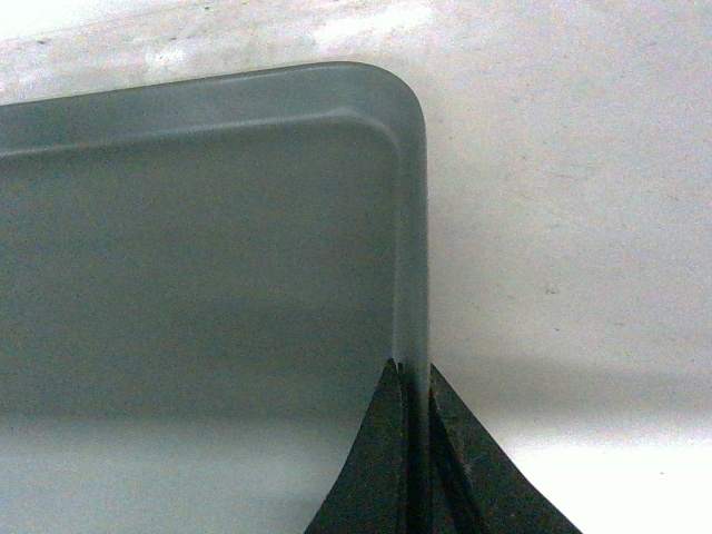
deeper of the spot at column 362, row 209 and the spot at column 270, row 515: the spot at column 362, row 209
deeper of the spot at column 563, row 386 and the spot at column 176, row 296: the spot at column 176, row 296
deeper of the spot at column 210, row 277 and the spot at column 160, row 506: the spot at column 210, row 277
range to the spot at column 328, row 428: 102 millimetres
the spot at column 210, row 277 → the spot at column 563, row 386 length: 98 millimetres
